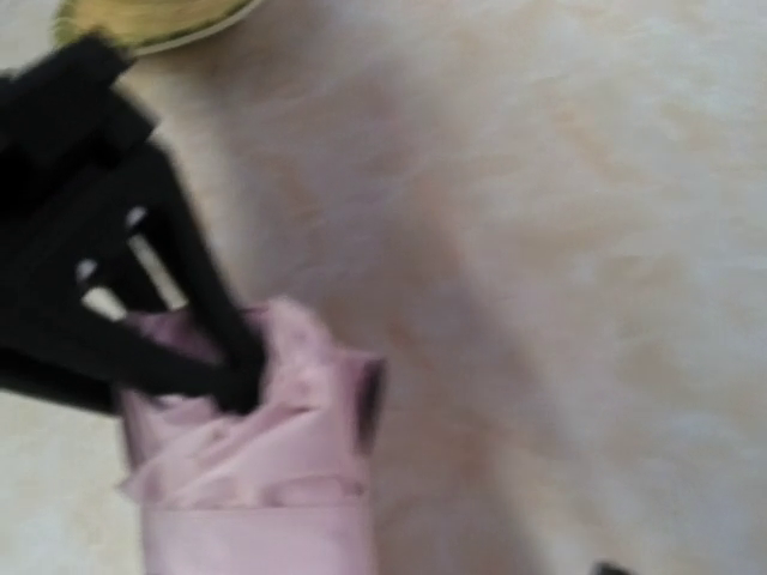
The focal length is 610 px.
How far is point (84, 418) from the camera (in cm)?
27.8
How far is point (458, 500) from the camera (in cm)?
23.0
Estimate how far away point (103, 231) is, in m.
0.14
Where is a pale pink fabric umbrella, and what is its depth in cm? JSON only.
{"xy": [257, 494], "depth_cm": 14.1}
